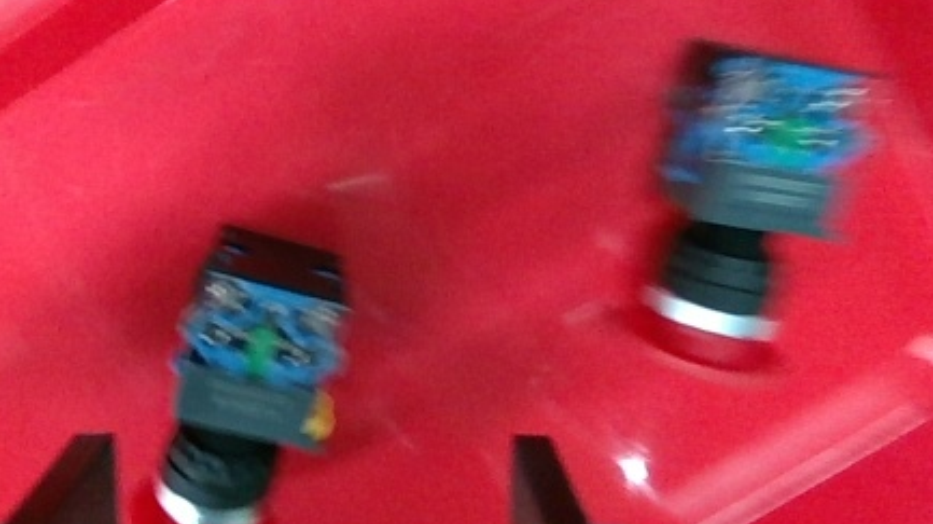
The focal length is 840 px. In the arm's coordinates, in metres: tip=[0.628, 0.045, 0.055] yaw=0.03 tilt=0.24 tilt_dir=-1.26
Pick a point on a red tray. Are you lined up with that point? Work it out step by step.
Red tray: pixel (376, 18)
Spot straight below the gripper: (312, 395)
Gap right in the picture ≈ 0.018 m
Gap up in the picture ≈ 0.078 m
Picture right, in the arm's axes = (cos(yaw), sin(yaw)) = (cos(0.03), sin(0.03)) = (1.000, 0.030)
Picture up, in the arm's axes = (-sin(yaw), cos(yaw)) = (-0.030, 1.000)
Move = gap right × picture right + gap up × picture up = 0.018 × (1.000, 0.030) + 0.078 × (-0.030, 1.000) = (0.016, 0.079) m
Target = tip + move = (0.628, 0.045) + (0.016, 0.079) = (0.644, 0.124) m
Length of the move = √(0.016² + 0.079²) = 0.081 m
Lined up (within 0.02 m)? 0.081 ≥ 0.02, so no
